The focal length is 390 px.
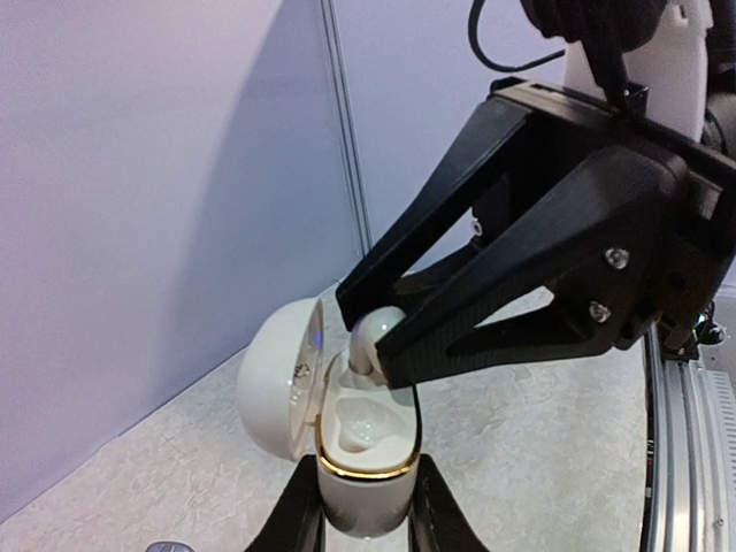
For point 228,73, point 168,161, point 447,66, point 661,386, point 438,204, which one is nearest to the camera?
point 438,204

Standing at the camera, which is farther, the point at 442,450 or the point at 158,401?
the point at 158,401

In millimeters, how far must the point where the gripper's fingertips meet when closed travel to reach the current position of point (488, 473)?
376

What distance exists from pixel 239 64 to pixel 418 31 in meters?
0.413

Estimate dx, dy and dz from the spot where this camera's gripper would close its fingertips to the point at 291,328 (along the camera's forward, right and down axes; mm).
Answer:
(2, -18, -39)

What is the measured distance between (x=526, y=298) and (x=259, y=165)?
609 mm

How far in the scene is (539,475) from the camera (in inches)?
14.56

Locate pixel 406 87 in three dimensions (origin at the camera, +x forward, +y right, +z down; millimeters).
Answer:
(867, 100, -438)

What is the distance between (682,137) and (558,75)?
30.42 inches

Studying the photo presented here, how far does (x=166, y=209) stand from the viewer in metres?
0.604

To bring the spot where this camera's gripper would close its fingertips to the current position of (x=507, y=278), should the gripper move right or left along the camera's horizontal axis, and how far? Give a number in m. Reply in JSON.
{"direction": "right", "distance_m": 0.030}

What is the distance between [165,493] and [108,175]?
0.472 metres

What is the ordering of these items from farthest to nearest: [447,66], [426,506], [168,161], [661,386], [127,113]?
[447,66], [168,161], [127,113], [661,386], [426,506]

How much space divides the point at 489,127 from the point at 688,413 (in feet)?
1.752

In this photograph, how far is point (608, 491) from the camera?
12.64 inches

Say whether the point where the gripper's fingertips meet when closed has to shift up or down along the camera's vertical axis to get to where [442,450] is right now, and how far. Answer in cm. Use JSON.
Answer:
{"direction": "down", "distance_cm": 16.7}

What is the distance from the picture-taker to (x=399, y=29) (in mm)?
810

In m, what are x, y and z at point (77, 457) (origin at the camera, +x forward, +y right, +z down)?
(0.465, -0.462, 0.300)

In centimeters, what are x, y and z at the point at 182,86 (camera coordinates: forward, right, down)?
(59.5, -32.5, -32.8)

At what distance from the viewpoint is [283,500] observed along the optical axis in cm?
7.1

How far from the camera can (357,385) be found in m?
0.088

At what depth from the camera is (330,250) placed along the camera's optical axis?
3.256ft

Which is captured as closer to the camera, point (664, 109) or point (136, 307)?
point (664, 109)

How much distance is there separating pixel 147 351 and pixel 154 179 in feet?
0.948

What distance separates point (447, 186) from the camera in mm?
101

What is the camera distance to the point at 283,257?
85.3 cm
